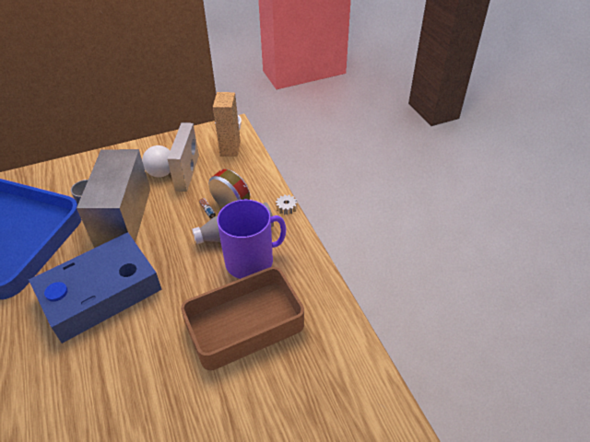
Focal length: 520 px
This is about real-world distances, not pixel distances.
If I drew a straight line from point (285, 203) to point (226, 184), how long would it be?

13 cm

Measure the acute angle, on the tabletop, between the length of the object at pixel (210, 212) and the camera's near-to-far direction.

30 degrees

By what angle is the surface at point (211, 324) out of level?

0 degrees

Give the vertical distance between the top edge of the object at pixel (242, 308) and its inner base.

4 cm

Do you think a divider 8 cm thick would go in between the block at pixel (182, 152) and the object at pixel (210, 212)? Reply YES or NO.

NO

